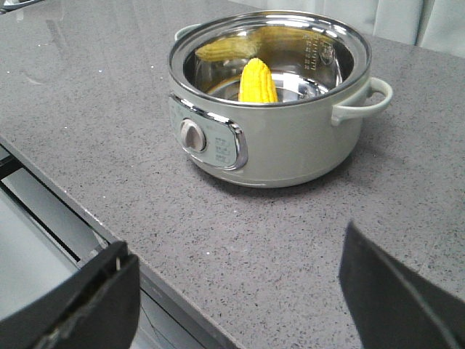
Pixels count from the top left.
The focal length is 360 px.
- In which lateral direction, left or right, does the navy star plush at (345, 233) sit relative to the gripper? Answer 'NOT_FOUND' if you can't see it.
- NOT_FOUND
